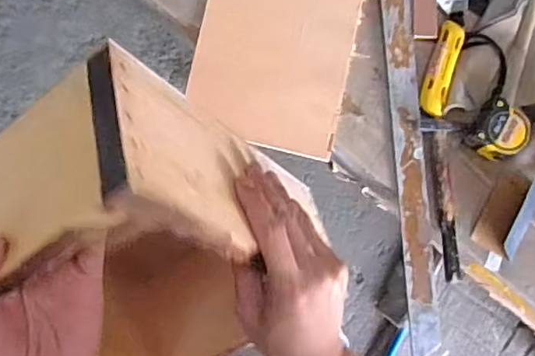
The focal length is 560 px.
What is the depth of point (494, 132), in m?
0.695
